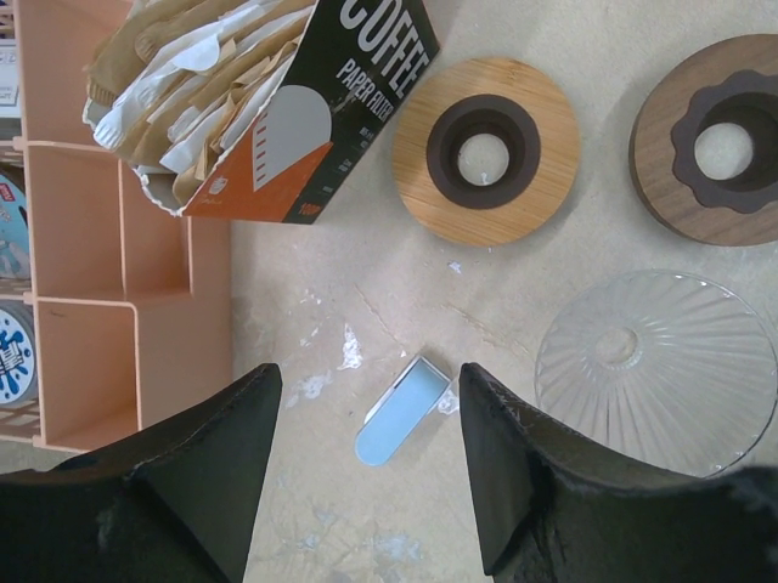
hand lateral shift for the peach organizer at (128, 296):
Left by 134 mm
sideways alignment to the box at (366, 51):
Left by 3 mm
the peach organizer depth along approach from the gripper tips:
88 mm
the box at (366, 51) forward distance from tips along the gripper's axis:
137 mm
